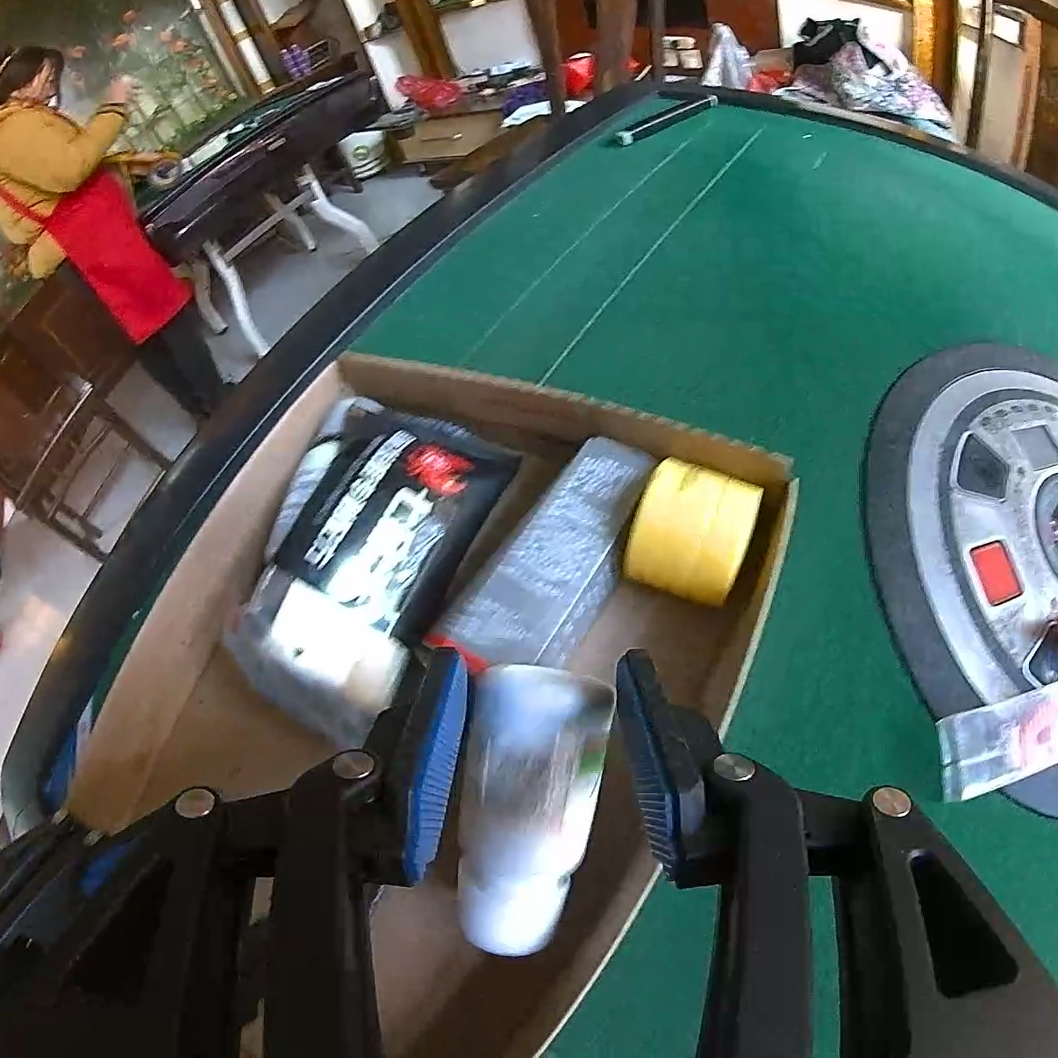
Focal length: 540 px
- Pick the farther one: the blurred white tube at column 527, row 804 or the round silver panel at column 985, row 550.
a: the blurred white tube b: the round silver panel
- b
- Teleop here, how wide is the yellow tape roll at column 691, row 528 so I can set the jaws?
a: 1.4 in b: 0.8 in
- a
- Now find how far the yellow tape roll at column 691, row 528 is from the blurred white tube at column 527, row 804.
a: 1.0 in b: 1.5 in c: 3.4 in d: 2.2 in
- c
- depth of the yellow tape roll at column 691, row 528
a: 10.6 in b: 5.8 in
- b
